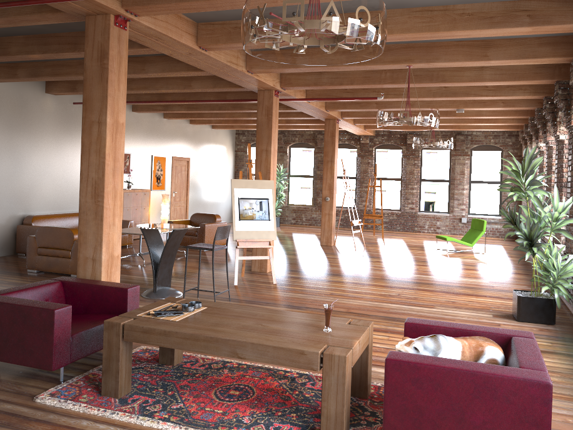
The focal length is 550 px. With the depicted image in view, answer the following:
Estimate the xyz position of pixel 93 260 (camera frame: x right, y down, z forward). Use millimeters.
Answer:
(-1817, 422, 5216)

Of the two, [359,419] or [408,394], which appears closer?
[408,394]

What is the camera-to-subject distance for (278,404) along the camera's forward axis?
3.95 metres

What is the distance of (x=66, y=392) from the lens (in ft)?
13.1

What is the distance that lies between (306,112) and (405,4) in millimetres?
6828

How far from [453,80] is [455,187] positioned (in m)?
9.40

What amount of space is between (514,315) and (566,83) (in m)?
3.41

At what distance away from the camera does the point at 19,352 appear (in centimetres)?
412

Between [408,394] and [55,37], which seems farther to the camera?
[55,37]

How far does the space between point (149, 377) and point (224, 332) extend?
100 cm

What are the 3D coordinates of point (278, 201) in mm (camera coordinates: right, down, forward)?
(-283, -464, 18461)

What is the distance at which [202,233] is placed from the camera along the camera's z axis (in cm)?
1194

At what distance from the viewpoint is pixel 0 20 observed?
5555 millimetres

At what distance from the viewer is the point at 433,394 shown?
3.14m

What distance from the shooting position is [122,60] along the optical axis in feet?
17.2

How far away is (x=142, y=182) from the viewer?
14196 mm

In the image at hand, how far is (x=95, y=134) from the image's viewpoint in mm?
5150

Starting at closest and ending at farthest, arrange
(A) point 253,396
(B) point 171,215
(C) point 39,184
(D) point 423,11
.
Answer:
1. (A) point 253,396
2. (D) point 423,11
3. (C) point 39,184
4. (B) point 171,215

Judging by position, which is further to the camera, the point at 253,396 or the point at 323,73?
the point at 323,73

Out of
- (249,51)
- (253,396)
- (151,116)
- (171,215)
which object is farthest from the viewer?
(171,215)

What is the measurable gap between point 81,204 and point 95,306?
980mm

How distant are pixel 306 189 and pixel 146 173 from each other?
6.33 m

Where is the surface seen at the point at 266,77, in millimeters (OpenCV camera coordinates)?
(-317, -2139, 8535)
